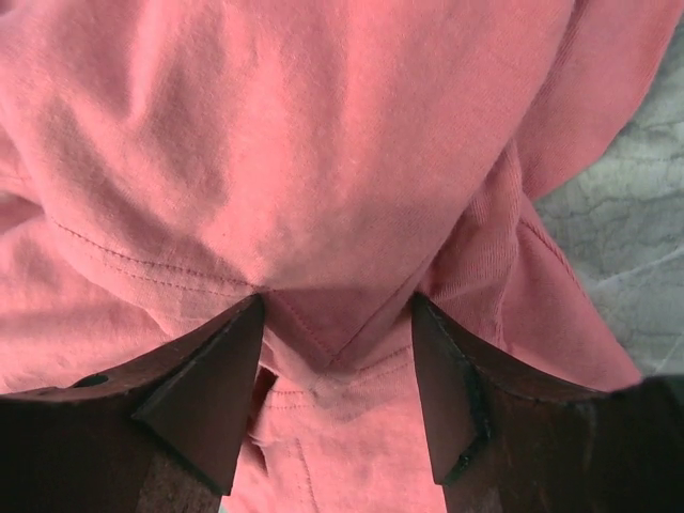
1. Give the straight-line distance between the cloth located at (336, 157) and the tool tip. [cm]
It's 6.2 centimeters.
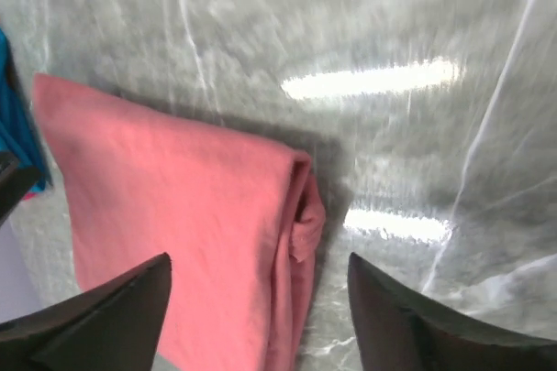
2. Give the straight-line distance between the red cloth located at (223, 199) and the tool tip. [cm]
It's 6.3 centimeters.
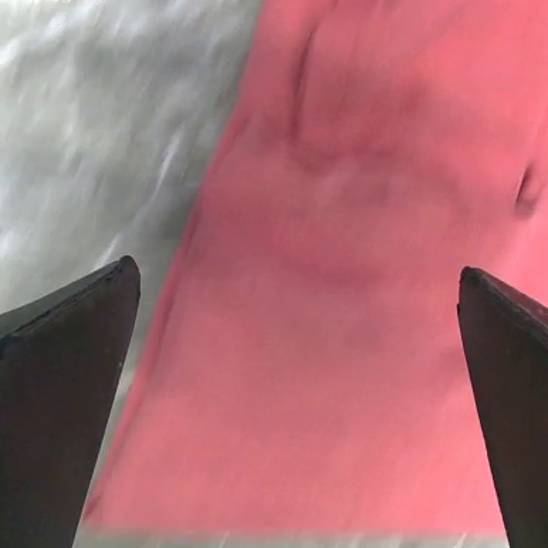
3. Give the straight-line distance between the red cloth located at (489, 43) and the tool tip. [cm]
It's 15.6 centimeters.
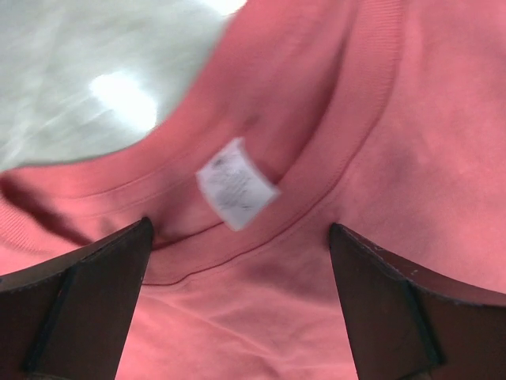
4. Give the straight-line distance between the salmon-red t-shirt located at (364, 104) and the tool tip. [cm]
It's 7.8 centimeters.
